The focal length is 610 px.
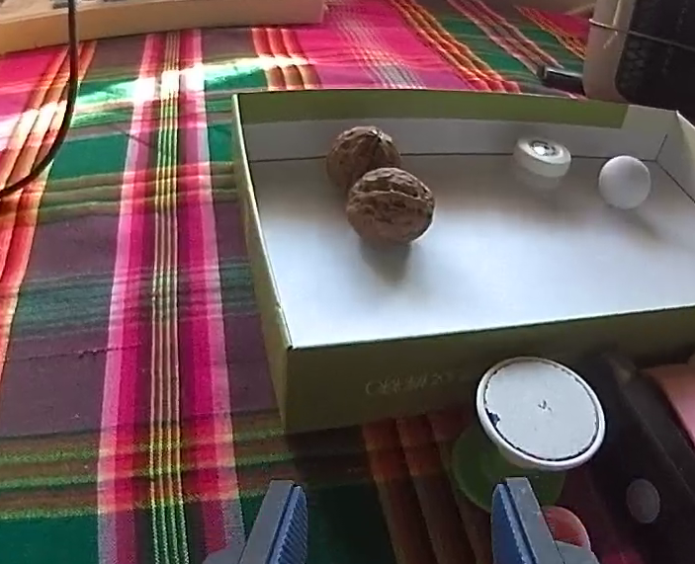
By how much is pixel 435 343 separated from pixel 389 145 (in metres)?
0.109

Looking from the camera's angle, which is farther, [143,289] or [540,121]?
[540,121]

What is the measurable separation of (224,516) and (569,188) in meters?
0.221

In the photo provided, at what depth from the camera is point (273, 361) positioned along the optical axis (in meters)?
0.172

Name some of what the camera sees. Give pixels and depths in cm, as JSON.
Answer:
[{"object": "white-capped spool", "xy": [541, 414], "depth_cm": 14.0}]

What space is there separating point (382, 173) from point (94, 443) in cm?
13.4

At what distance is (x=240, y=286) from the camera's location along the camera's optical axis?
0.686 ft

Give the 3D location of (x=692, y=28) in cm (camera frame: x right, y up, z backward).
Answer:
(20.8, 16.4, -31.2)

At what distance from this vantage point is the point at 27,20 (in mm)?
367

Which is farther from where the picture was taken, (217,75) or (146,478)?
(217,75)

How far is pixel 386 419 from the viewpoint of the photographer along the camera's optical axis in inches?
6.71

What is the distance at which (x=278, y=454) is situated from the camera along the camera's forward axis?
16.2 cm

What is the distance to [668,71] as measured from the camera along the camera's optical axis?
331 mm

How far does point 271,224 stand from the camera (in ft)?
0.768

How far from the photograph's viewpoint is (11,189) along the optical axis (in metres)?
0.235

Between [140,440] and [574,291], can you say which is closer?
[140,440]

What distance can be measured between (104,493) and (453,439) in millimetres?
100

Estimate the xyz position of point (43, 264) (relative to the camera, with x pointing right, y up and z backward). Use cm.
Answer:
(-11.5, 0.9, -21.1)
